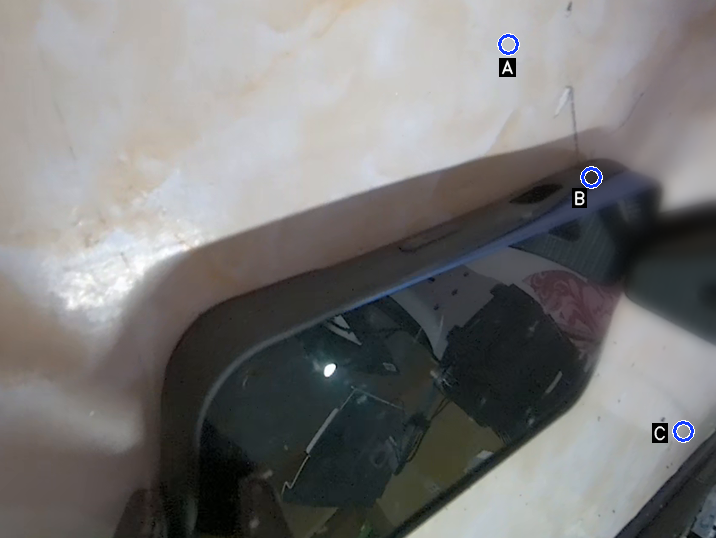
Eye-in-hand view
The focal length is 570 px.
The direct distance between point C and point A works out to 13.1 inches.
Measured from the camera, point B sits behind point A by 1.4 inches.
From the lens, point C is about 15.7 inches away.
